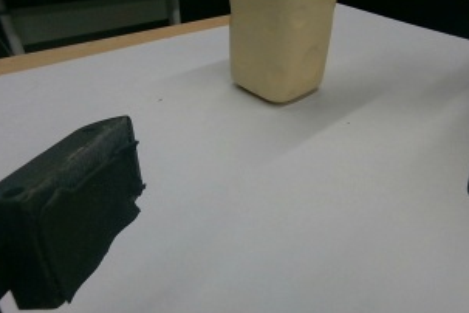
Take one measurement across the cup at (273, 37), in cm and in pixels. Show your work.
Physical span ≈ 9.9 cm
Edges: (229, 37), (330, 37)
Apparent span = 330 − 229 = 101 px
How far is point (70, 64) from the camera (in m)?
0.380
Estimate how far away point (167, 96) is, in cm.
33.8
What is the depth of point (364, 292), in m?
0.184
